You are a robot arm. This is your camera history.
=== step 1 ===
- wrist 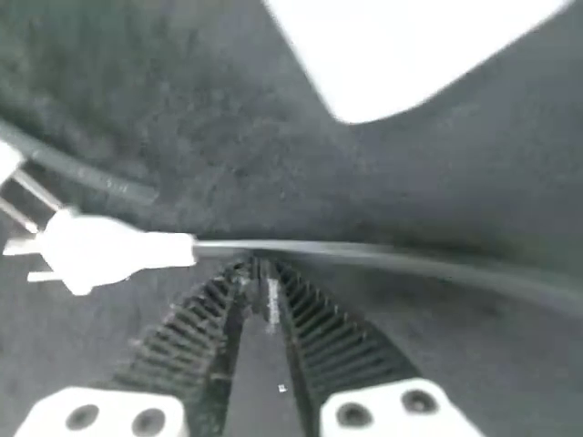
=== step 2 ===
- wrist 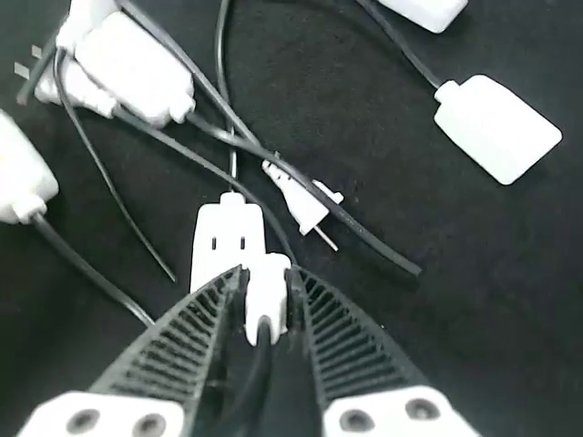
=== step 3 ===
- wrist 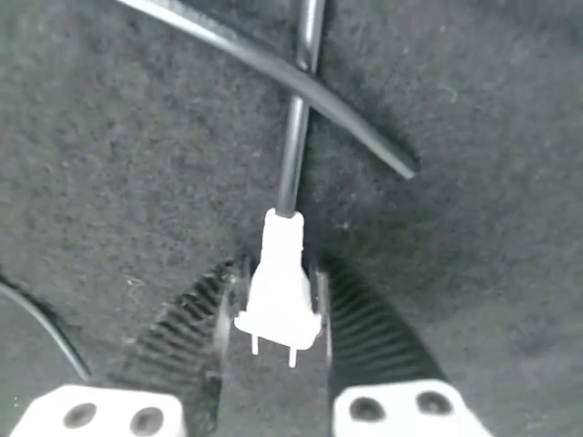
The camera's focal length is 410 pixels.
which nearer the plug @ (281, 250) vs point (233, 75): point (233, 75)
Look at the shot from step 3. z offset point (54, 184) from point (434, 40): 3 centimetres
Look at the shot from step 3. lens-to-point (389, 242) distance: 11 centimetres
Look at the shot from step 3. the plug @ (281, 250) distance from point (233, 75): 4 centimetres
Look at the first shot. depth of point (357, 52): 8 centimetres
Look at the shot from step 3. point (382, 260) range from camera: 11 centimetres
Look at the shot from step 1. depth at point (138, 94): 10 centimetres
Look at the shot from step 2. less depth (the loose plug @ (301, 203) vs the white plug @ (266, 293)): the white plug
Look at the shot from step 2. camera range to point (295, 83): 20 centimetres
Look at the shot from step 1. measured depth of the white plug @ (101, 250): 12 centimetres
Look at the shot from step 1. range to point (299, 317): 10 centimetres
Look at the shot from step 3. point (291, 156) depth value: 9 centimetres
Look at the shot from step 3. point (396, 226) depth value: 10 centimetres
